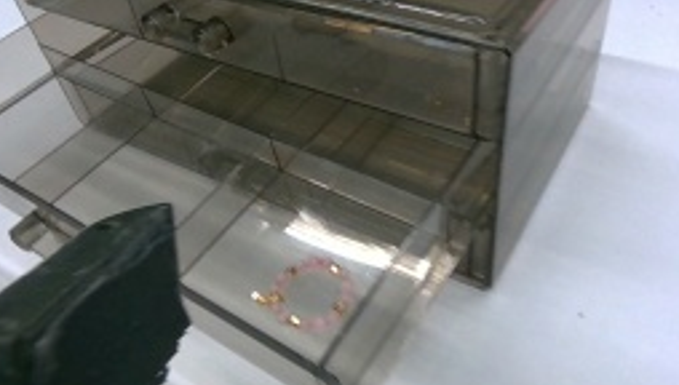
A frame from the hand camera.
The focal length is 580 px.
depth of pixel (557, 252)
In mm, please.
221 mm
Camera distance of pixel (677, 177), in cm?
23.9 cm
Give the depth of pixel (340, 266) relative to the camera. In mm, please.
230 mm
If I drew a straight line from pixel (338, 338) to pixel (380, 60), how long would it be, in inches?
3.1 in
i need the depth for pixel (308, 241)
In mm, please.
241 mm
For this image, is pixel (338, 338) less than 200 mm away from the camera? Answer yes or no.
yes
